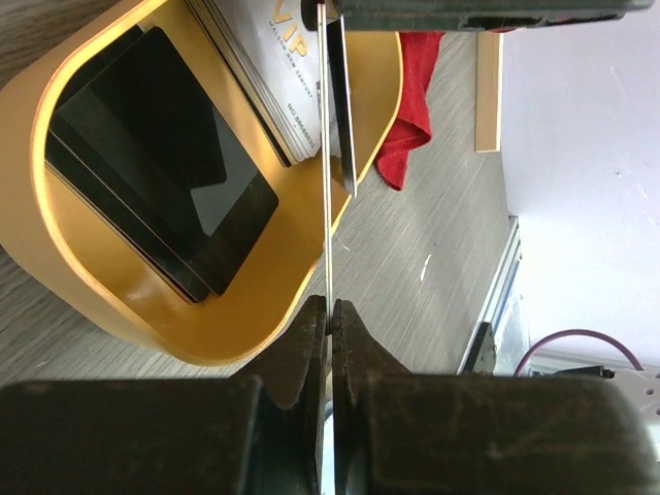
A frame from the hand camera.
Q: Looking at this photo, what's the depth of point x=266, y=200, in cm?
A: 19.7 centimetres
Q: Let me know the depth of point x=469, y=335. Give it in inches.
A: 19.6 inches
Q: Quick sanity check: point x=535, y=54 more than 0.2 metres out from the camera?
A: yes
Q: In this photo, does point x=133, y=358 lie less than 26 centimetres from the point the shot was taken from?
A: yes
